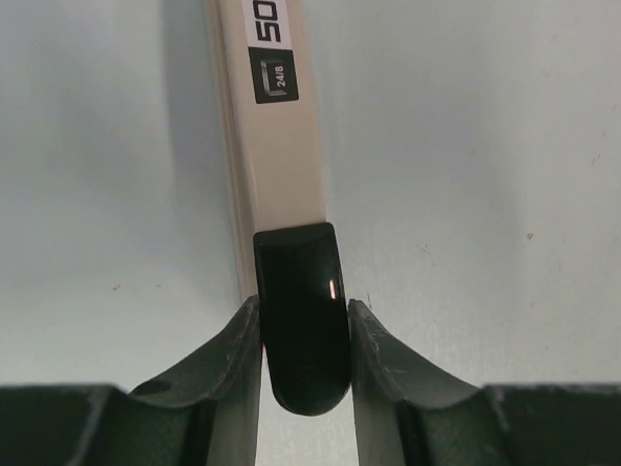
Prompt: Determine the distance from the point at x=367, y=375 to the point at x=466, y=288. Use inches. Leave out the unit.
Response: 5.7

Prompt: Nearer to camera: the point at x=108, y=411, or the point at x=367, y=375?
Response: point at x=108, y=411

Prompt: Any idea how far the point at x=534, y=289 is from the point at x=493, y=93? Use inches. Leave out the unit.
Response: 4.9

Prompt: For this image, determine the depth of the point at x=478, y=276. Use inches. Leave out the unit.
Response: 9.0

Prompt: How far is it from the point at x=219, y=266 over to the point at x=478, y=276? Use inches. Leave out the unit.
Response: 5.7

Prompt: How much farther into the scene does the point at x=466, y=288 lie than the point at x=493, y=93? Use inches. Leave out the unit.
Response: 1.3

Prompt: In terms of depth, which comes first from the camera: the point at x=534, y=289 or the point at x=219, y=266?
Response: point at x=219, y=266

